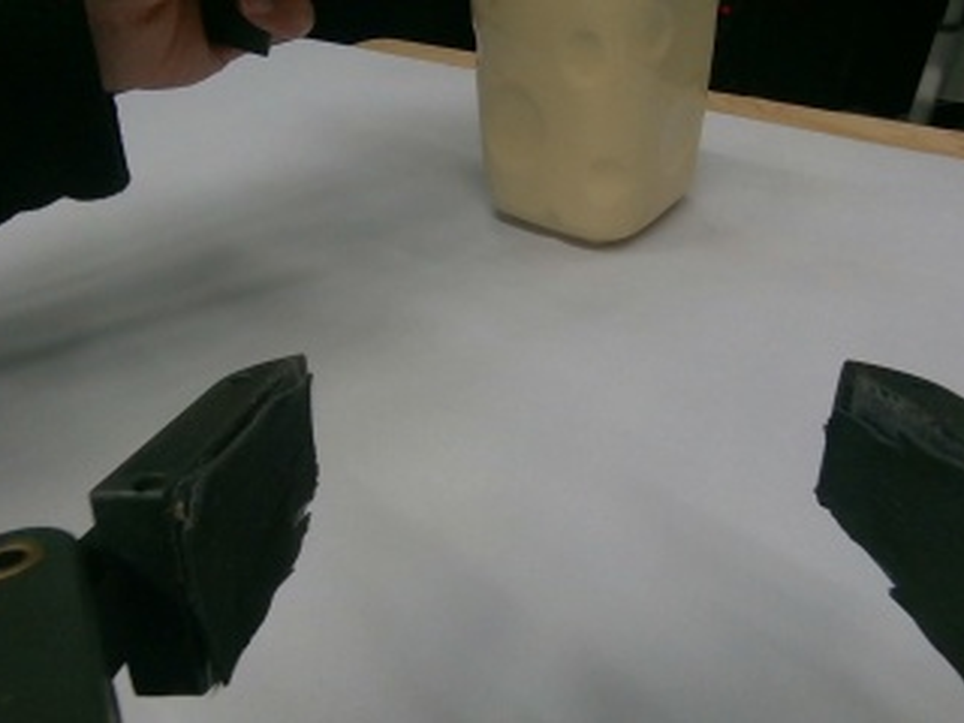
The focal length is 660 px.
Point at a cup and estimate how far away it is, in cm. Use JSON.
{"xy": [594, 67], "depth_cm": 24.2}
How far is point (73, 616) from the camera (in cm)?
5.3
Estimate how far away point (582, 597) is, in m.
0.166
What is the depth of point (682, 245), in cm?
29.5
